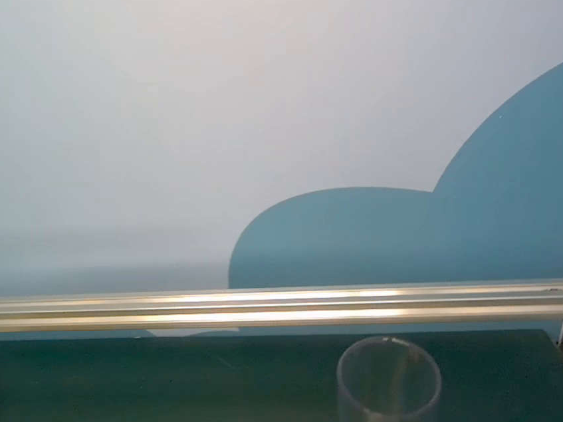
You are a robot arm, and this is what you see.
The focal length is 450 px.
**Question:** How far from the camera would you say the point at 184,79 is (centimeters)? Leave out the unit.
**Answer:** 45.5

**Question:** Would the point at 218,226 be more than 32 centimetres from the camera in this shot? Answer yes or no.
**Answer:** Yes

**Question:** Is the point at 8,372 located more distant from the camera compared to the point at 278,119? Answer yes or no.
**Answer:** Yes

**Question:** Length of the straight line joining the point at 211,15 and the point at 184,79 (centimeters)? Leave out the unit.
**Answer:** 6.4

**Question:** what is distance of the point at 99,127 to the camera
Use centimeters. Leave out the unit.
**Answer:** 48.8

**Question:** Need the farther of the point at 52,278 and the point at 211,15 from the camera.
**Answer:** point at 52,278

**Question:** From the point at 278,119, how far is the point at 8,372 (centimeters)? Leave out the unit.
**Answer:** 46.5

